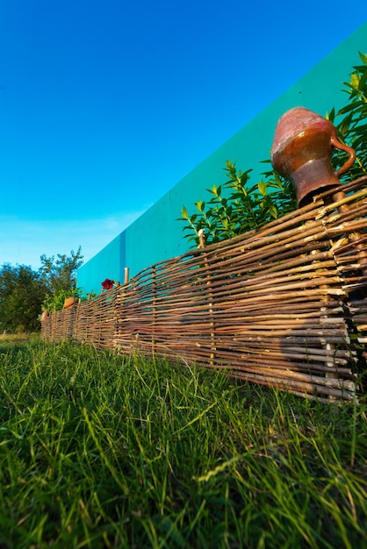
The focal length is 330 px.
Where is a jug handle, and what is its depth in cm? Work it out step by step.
Location: (347, 150)
Edge pixels: (334, 134), (348, 169)
Size in pixels = √((348 - 334)² + (169 - 134)²) = 38 px
Real size ≈ 10.8 cm
Distance = focal length · real size / size in pixels = 330 · 10.8 / 38 = 93.8 cm
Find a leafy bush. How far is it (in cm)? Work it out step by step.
Location: (239, 206)
Edge pixels: (183, 227), (292, 186)
Size in pixels = √((292 - 183)² + (227 - 186)²) = 116 px
Real size ≈ 51.1 cm
Distance = focal length · real size / size in pixels = 330 · 51.1 / 116 = 145.4 cm
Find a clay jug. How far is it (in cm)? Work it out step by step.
Location: (307, 153)
Edge pixels: (294, 107), (319, 191)
Size in pixels = √((319 - 294)² + (191 - 107)²) = 88 px
Real size ≈ 25.8 cm
Distance = focal length · real size / size in pixels = 330 · 25.8 / 88 = 96.8 cm
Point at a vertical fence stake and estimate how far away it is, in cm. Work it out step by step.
Location: (210, 294)
Edge pixels: (201, 229), (213, 362)
Size in pixels = √((213 - 201)² + (362 - 229)²) = 134 px
Real size ≈ 57.2 cm
Distance = focal length · real size / size in pixels = 330 · 57.2 / 134 = 140.9 cm
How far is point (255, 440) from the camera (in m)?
0.721
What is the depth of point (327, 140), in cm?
95.6
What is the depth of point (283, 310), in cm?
100.7
